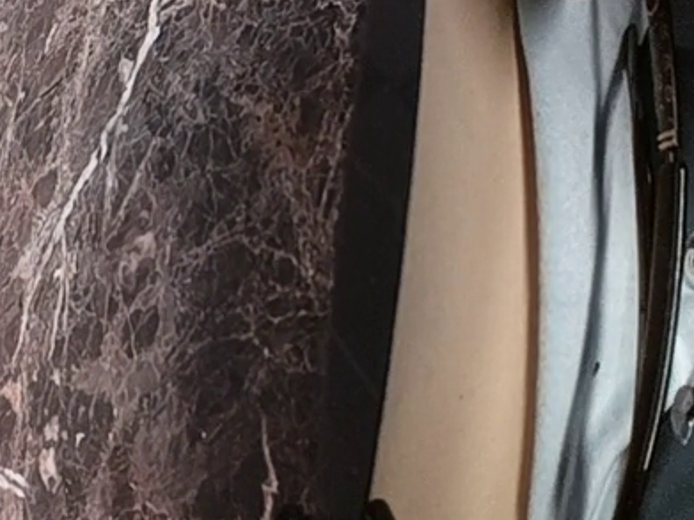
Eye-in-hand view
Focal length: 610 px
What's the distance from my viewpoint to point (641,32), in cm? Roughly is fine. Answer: about 11 cm
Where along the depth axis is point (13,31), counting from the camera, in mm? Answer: about 270 mm
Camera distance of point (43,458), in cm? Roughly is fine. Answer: about 20 cm
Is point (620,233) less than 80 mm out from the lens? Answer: no
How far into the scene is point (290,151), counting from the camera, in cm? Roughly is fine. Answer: about 18 cm
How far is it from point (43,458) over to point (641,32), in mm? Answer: about 233 mm
